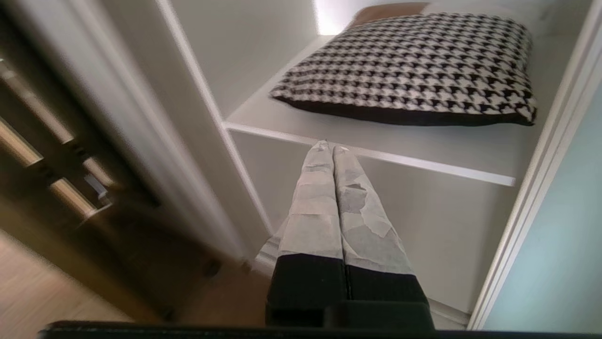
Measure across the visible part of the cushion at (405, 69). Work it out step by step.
True span ≈ 38.3 cm
Endpoints: (290, 69), (527, 69)
Span in pixels = 527 − 290 = 237 px
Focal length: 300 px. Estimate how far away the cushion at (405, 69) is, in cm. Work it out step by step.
Distance = focal length × true span / span in pixels = 300 × 38.3 / 237 = 48.5 cm
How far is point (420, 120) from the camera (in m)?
0.48
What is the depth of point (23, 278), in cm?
126.3
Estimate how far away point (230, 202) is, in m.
0.83
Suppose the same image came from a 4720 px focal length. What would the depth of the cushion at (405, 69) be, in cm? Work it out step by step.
Distance = focal length × true span / span in pixels = 4720 × 38.3 / 237 = 762.8 cm
